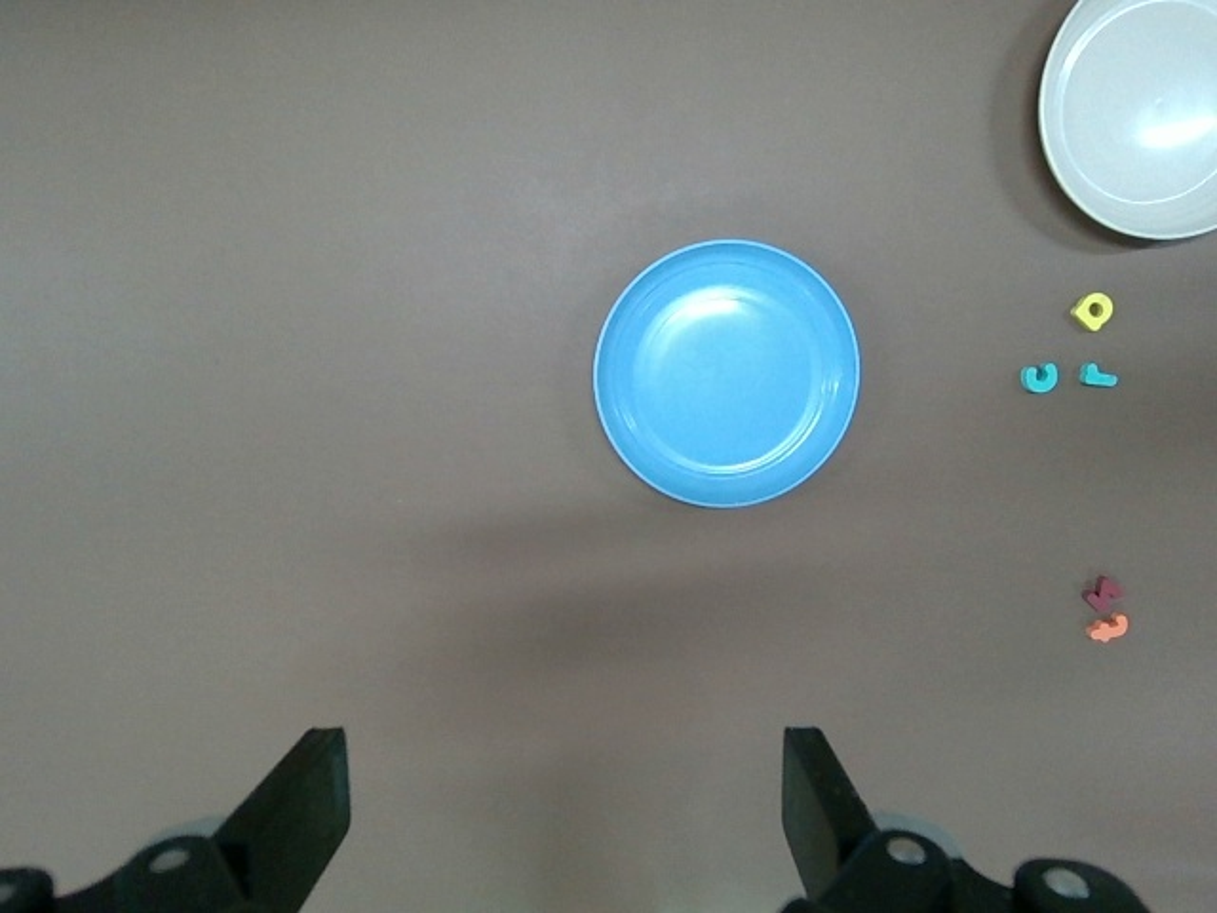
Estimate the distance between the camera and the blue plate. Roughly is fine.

22 inches

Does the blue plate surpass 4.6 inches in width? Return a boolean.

true

